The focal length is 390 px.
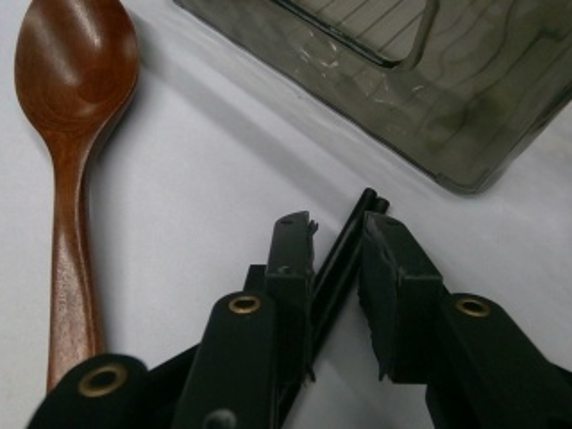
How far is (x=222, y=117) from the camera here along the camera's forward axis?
0.136 metres

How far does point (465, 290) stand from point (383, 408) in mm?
40

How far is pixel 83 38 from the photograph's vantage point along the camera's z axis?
12.9 centimetres

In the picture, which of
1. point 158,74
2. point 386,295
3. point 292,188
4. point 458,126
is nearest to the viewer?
point 386,295

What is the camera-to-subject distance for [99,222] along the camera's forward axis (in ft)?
0.397

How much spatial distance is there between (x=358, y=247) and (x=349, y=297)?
0.012 metres

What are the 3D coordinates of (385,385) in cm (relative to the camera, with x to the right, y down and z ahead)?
(2.6, 4.4, 9.9)

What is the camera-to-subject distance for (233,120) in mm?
135

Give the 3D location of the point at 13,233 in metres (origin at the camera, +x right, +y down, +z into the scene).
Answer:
(-0.084, 0.006, 0.121)

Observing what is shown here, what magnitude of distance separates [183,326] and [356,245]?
5.2 centimetres

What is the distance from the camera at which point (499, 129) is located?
0.302 feet

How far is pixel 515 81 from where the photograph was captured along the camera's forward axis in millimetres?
80

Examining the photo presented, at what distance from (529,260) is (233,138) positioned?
3.92 inches

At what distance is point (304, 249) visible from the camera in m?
0.076

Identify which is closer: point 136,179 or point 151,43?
point 136,179

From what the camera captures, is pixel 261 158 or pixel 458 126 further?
pixel 261 158

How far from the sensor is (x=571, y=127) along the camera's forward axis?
130 millimetres
